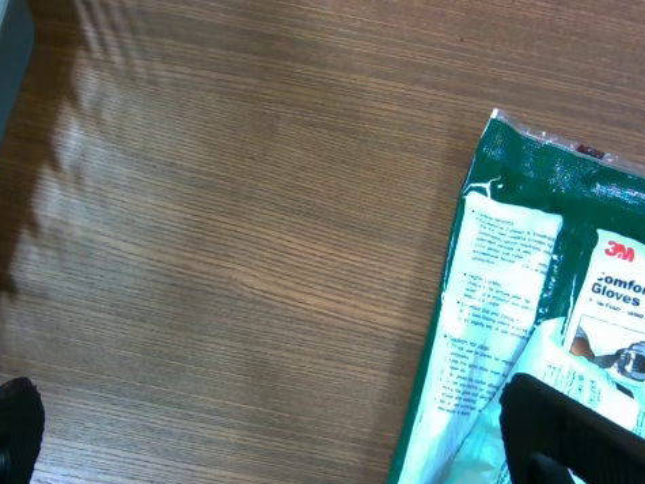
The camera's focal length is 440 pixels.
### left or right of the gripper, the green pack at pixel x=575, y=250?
right

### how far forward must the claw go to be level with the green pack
135 millimetres

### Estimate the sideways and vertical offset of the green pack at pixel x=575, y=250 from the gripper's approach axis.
right: 161 millimetres / down: 31 millimetres

